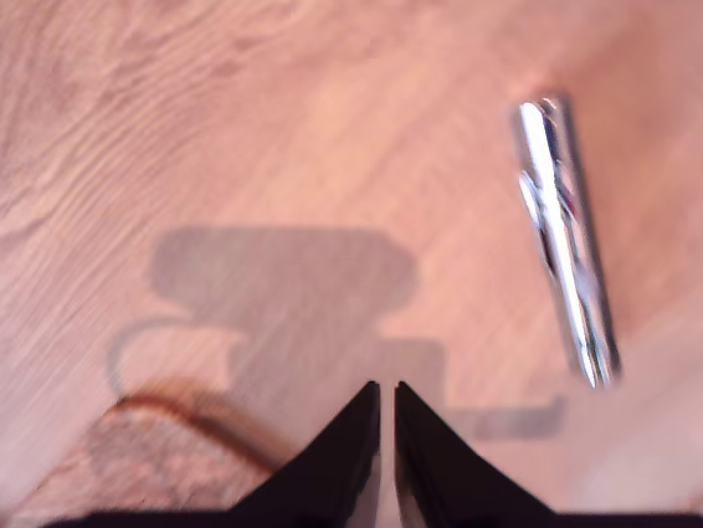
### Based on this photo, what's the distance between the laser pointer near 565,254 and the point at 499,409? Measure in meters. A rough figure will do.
0.07 meters.

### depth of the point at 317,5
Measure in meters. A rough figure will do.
0.17 meters.

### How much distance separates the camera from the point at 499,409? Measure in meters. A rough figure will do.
0.24 meters.

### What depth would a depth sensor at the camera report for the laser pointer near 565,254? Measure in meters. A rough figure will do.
0.21 meters.

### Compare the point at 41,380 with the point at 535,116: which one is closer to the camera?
The point at 535,116.

